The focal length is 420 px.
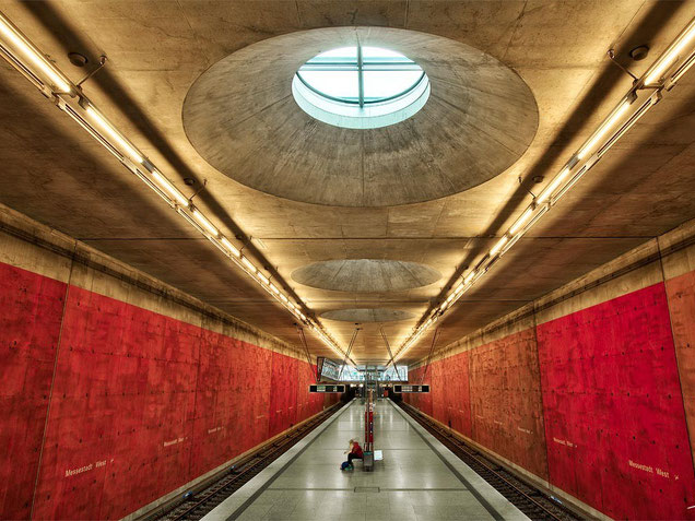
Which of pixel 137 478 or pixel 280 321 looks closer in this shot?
pixel 137 478

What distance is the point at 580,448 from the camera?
1110 cm

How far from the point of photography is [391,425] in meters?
27.0

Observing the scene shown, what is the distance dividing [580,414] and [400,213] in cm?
812

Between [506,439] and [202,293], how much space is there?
43.6ft

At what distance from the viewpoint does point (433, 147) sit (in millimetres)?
6596

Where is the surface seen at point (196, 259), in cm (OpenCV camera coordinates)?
(-367, -3, 1046)

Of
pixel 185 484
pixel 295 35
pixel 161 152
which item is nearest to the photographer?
pixel 295 35

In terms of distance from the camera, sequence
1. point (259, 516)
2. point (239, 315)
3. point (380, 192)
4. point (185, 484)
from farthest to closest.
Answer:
point (239, 315) > point (185, 484) > point (259, 516) > point (380, 192)

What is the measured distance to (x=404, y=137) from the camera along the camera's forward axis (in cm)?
672

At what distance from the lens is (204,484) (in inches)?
573

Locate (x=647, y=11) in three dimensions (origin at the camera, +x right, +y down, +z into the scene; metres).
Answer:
(2.56, -2.13, 3.52)

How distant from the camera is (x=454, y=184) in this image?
675 cm

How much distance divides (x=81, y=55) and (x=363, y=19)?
2.77m

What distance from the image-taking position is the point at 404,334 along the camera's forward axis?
26.1 metres

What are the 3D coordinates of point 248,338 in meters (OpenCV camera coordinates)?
(-4.69, 3.70, 20.37)

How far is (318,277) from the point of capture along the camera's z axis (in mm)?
13531

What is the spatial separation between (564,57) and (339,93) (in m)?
3.84

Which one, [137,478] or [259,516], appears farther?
[137,478]

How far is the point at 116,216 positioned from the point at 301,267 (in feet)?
15.7

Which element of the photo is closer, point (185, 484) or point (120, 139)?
point (120, 139)

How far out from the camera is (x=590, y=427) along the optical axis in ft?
34.8

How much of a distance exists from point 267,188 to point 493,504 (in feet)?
26.4
